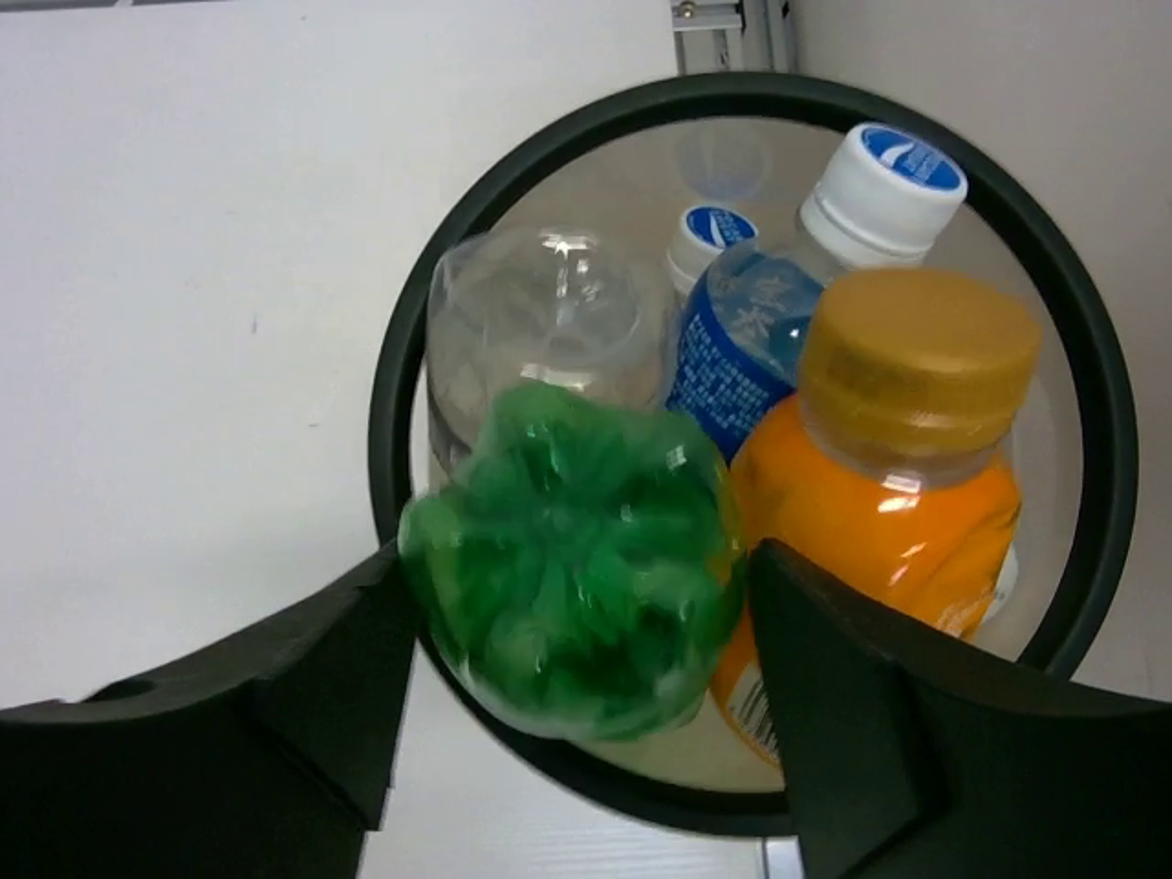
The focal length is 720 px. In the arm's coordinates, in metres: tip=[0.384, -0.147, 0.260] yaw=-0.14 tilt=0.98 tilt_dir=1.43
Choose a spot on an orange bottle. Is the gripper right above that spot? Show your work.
Orange bottle: pixel (876, 471)
Where the gripper would land: (585, 553)
Gap right in the image ≈ 0.056 m
Gap up in the image ≈ 0.016 m
Image right, in the arm's axes = (cos(yaw), sin(yaw)) = (cos(-0.14), sin(-0.14)) = (0.990, -0.140)
Image up, in the arm's axes = (-sin(yaw), cos(yaw)) = (0.140, 0.990)
Move = gap right × image right + gap up × image up = 0.056 × (0.990, -0.140) + 0.016 × (0.140, 0.990) = (0.058, 0.008) m
Target = tip + move = (0.384, -0.147) + (0.058, 0.008) = (0.442, -0.139) m
Length of the move = √(0.058² + 0.008²) = 0.059 m
Lined up (within 0.02 m)? 0.059 ≥ 0.02, so no
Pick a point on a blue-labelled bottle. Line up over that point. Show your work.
Blue-labelled bottle: pixel (755, 312)
Where the gripper would land: (585, 553)
Gap right in the image ≈ 0.039 m
Gap up in the image ≈ 0.054 m
Image right, in the arm's axes = (cos(yaw), sin(yaw)) = (cos(-0.14), sin(-0.14)) = (0.990, -0.140)
Image up, in the arm's axes = (-sin(yaw), cos(yaw)) = (0.140, 0.990)
Move = gap right × image right + gap up × image up = 0.039 × (0.990, -0.140) + 0.054 × (0.140, 0.990) = (0.046, 0.048) m
Target = tip + move = (0.384, -0.147) + (0.046, 0.048) = (0.430, -0.099) m
Length of the move = √(0.046² + 0.048²) = 0.066 m
Lined up to begin with (within 0.02 m)? 0.066 ≥ 0.02, so no
